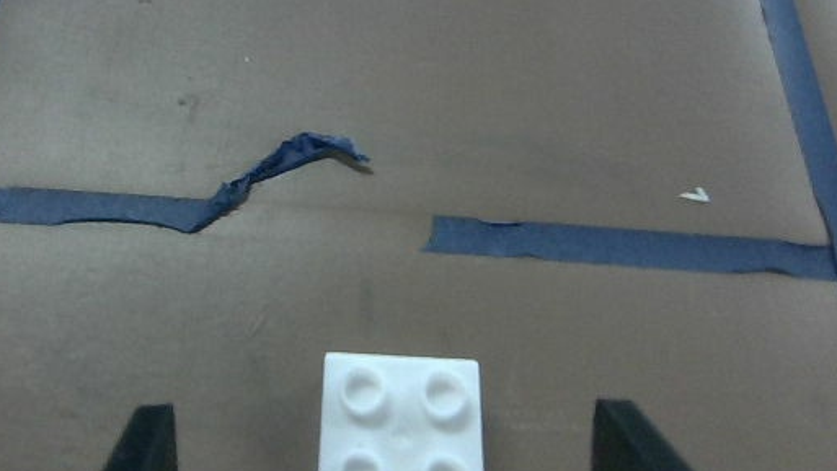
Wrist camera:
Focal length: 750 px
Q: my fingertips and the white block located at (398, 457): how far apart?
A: It measures 1.3 cm.
